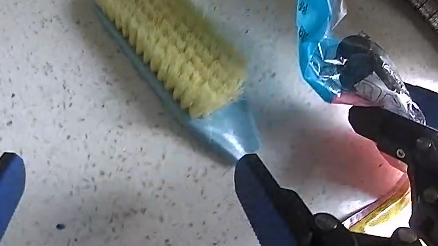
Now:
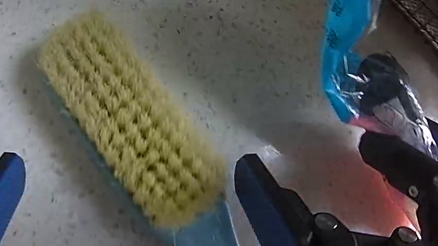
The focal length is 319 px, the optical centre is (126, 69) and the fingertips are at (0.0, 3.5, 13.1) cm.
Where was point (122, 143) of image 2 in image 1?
[166, 43]
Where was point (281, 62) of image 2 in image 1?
[281, 7]
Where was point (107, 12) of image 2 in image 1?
out of view
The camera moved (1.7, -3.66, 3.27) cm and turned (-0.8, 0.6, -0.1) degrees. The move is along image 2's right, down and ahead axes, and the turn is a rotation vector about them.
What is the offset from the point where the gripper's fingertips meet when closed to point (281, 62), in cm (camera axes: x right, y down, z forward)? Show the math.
In image 1: (281, 7)
Lens distortion: too large to triangulate
Depth by eye ~ 14.1 cm
Right of the camera ~ 7.5 cm
Down from the camera ~ -0.3 cm
From the fingertips = (right, down, depth) - fingertips = (7.5, -0.3, 14.1) - (0.0, 3.5, 13.1) = (7.5, -3.8, 1.0) cm
If I closed now, would that point be between the fingertips? no
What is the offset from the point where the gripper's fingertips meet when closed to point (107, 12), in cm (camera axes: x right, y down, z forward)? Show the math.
In image 1: out of view, so can't triangulate
Depth by eye ~ 14.8 cm
Right of the camera = (x - centre x) * depth / focal length = (107 - 126) * 14.8 / 319 = -0.9 cm
Down from the camera = (y - centre y) * depth / focal length = (12 - 69) * 14.8 / 319 = -2.6 cm
From the fingertips = (right, down, depth) - fingertips = (-0.9, -2.6, 14.8) - (0.0, 3.5, 13.1) = (-0.9, -6.1, 1.7) cm
If I closed now, would that point be between the fingertips? no
